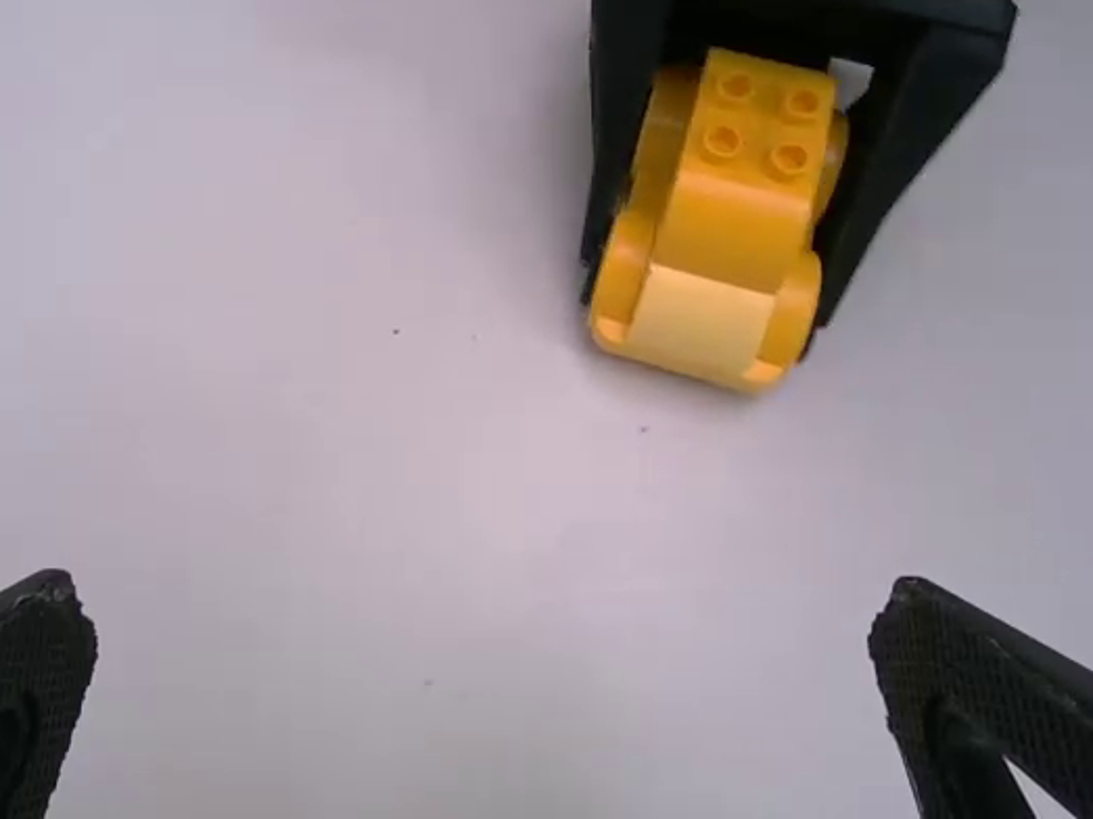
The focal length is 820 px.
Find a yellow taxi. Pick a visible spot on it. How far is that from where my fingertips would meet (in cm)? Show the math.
Where the fingertips would meet: pixel (479, 621), depth ≈ 9.5 cm
Yellow taxi: pixel (740, 201), depth ≈ 19.2 cm
Forward = object depth - fingertip depth = 19.2 - 9.5 = 9.7 cm
Right of the fingertips ≈ 6.2 cm
Down from the fingertips ≈ -6.4 cm
Distance = √(forward² + right² + down²) = √(9.7² + 6.2² + (-6.4)²) = 13.2 cm
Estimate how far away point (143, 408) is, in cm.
23.1
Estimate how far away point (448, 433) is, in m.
0.229
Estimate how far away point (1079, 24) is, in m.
0.286
